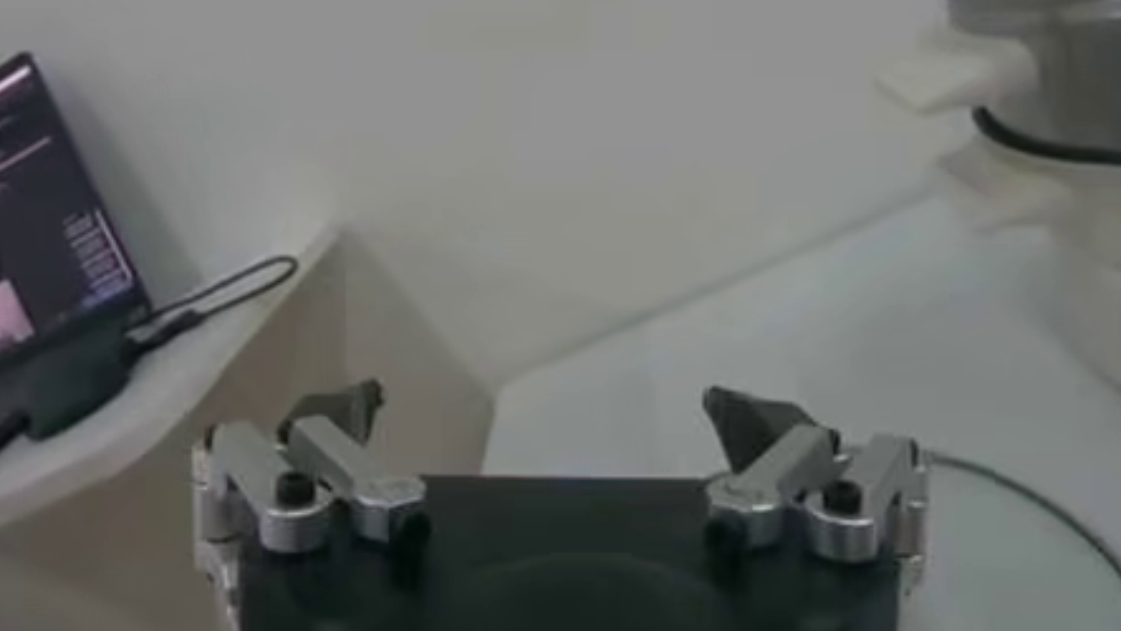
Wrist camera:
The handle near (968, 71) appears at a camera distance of 14 in.
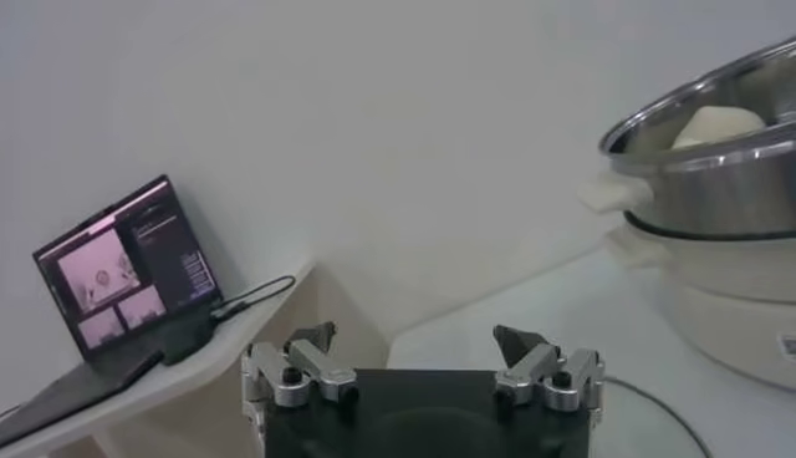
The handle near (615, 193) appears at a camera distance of 14 in.
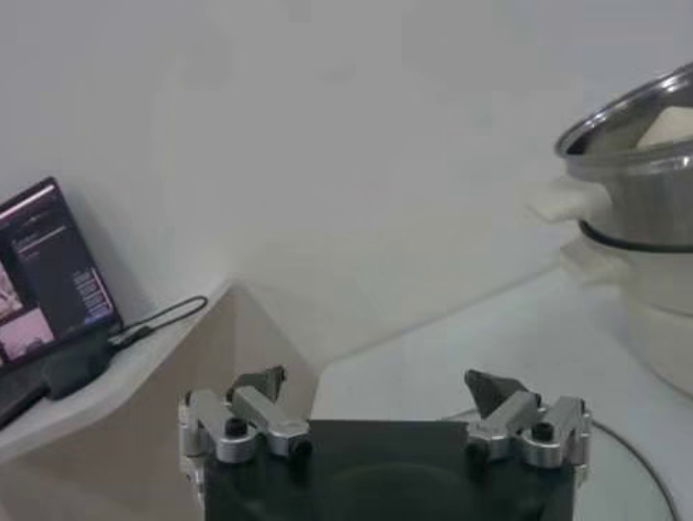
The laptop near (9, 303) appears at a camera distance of 29 in.
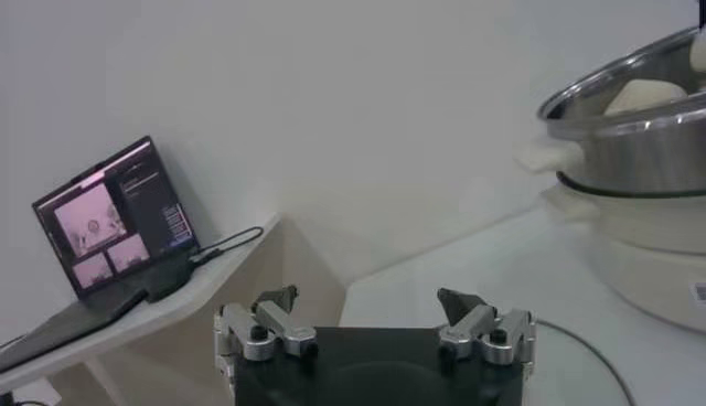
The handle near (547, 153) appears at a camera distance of 14 in.
